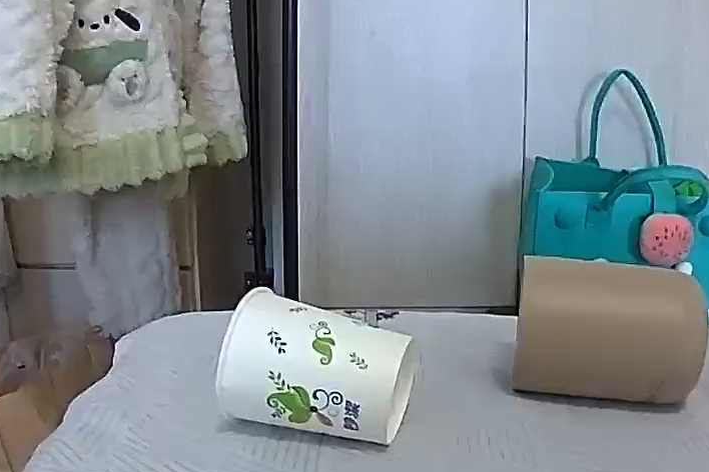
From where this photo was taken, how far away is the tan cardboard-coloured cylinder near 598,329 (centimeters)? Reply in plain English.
The depth of the tan cardboard-coloured cylinder near 598,329 is 36.6 centimeters.
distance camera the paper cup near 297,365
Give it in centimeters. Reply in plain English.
Relative to the camera, the paper cup near 297,365 sits at a depth of 32.8 centimeters.
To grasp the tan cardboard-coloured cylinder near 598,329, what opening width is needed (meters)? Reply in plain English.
A gripper closing on the tan cardboard-coloured cylinder near 598,329 needs an opening of about 0.072 meters.
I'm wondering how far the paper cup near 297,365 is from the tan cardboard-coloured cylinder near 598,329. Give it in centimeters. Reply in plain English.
Measured point to point, the tan cardboard-coloured cylinder near 598,329 and the paper cup near 297,365 are 15.4 centimeters apart.
